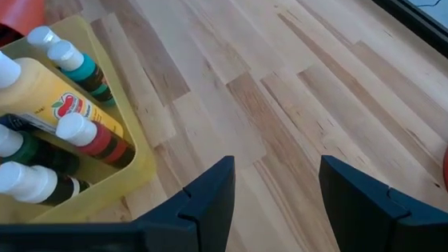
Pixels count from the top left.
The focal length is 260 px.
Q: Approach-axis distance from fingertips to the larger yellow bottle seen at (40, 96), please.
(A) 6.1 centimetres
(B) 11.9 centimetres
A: (B)
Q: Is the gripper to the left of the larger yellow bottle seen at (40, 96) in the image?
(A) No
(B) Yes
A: (A)
